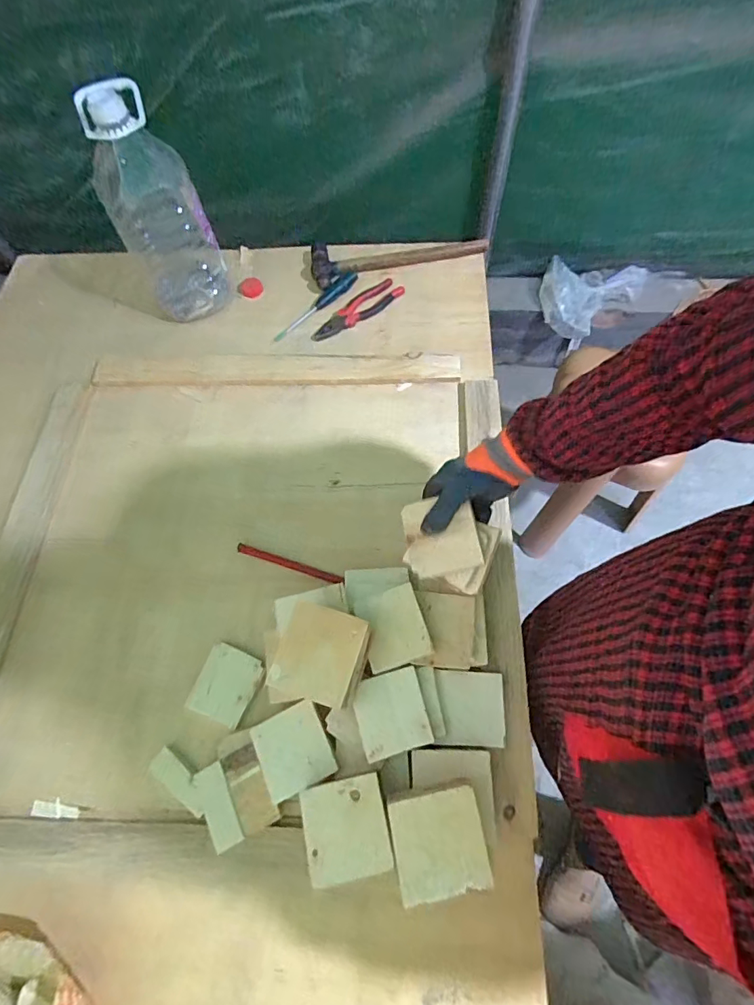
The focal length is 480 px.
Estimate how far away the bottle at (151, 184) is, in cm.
75.5
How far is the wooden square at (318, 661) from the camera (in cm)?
50.3
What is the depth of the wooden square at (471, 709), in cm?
57.3
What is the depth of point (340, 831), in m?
0.487
